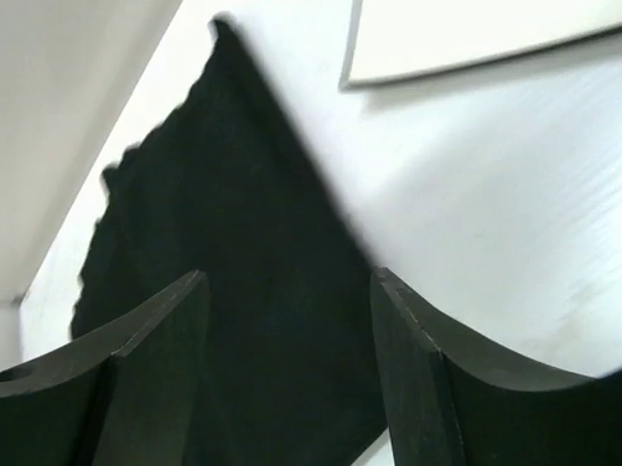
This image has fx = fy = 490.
Input: camera to the point at [130, 210] distance pls
Output: The estimated depth of the point at [130, 210] from the camera is 48.7 cm.
Input: How far is the point at [540, 50] located from the point at [130, 210]?
Output: The real-world distance between the point at [540, 50] and the point at [130, 210] is approximately 39.3 cm.
Input: Say the depth of the point at [29, 177].
Output: Seen from the camera, the point at [29, 177] lies at a depth of 67.1 cm.
Input: Estimate the distance from the camera to the point at [321, 10].
Output: The estimated depth of the point at [321, 10] from the camera is 35.0 cm.
Input: How far does the point at [595, 272] lie from the point of view of this shot?
Output: The picture puts the point at [595, 272] at a depth of 20.5 cm.
Input: Would the point at [56, 340] be farther from the viewpoint than the point at [366, 153]? Yes or no?
Output: yes
Input: Say the depth of the point at [540, 50].
Output: The camera is separated from the point at [540, 50] by 23.1 cm.
Input: Length of the straight line joining the point at [321, 10] and the point at [595, 272]?
Output: distance from the point at [321, 10] to the point at [595, 272] is roughly 25.6 cm
